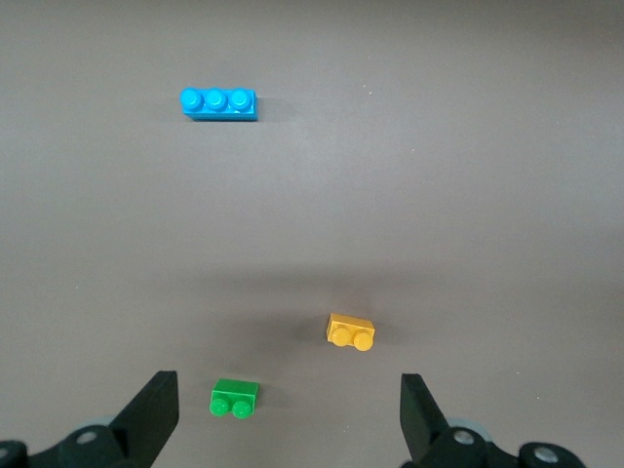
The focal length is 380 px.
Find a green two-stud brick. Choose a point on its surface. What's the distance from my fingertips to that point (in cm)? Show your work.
Where the fingertips would meet: at (291, 381), depth ≈ 16.4 cm
Green two-stud brick: at (235, 398), depth ≈ 53.3 cm
Ahead = object depth − fingertip depth = 53.3 − 16.4 = 36.9 cm
Right of the fingertips ≈ -10.2 cm
Down from the fingertips ≈ 16.5 cm
Distance = √(ahead² + right² + down²) = √(36.9² + (-10.2)² + 16.5²) = 41.7 cm
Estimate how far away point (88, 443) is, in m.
0.101
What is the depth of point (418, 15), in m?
0.520
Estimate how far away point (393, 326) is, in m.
0.569
